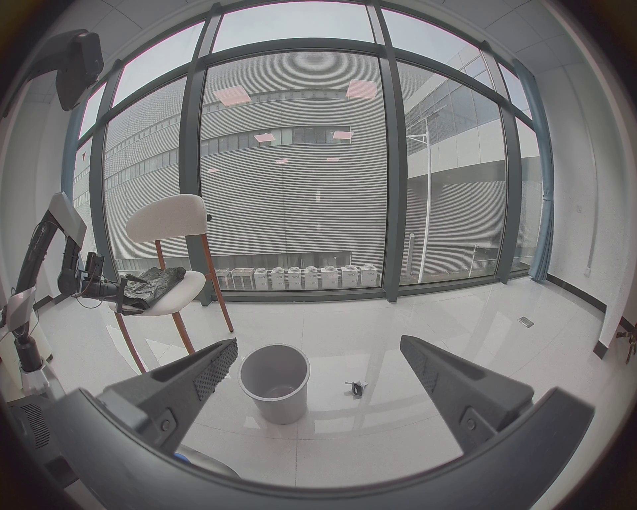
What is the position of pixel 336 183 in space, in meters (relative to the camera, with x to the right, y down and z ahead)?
(0.135, -0.500, 1.117)

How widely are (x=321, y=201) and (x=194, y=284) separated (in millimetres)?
901

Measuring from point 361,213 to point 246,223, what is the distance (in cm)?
82.2

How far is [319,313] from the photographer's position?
43.69 inches

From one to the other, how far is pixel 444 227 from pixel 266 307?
1.51m

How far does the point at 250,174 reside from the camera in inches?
42.56

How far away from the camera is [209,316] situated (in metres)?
1.03

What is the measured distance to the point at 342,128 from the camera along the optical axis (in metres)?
1.01

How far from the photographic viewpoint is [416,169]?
3.475 feet

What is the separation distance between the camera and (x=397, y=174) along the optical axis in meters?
0.96

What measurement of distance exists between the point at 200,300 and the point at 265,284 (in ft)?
1.71

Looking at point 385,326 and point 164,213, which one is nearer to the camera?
point 164,213

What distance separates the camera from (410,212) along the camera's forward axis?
115.0 centimetres

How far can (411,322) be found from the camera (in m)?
0.95

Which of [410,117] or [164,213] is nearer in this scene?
[164,213]

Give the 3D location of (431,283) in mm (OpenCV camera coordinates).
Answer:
(982, 229, 1302)

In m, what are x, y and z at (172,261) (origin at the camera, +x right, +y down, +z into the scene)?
(-1.237, 0.041, 1.208)

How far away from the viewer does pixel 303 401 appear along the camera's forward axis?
46.1 centimetres

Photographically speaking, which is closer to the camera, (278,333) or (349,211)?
(278,333)

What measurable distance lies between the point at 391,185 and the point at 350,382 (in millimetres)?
1151

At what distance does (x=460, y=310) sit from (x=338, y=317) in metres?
0.90

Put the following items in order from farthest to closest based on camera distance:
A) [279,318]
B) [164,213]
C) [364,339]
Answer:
[279,318]
[364,339]
[164,213]

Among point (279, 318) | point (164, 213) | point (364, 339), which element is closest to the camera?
point (164, 213)
